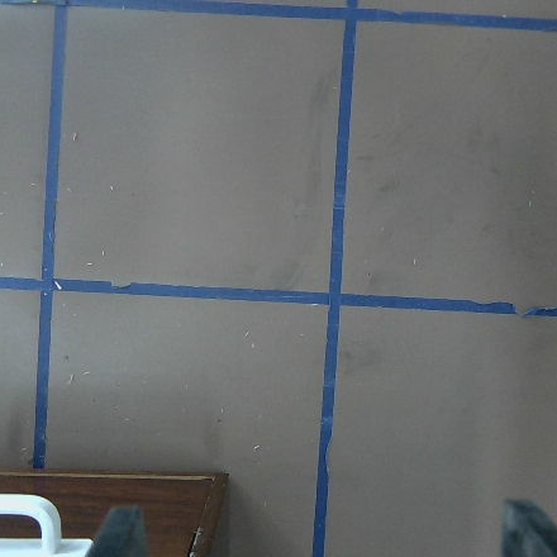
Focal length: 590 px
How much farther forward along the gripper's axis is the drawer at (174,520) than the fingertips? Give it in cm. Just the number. 24.1
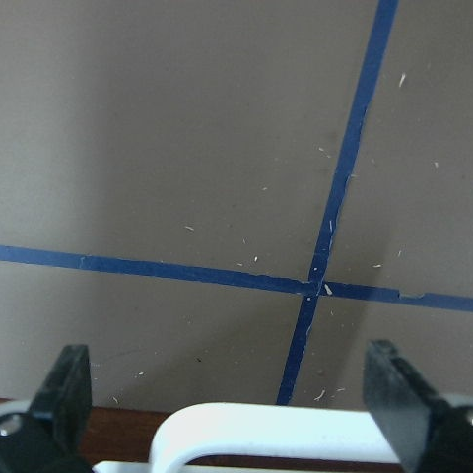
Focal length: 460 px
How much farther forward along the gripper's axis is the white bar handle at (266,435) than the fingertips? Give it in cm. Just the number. 0.9
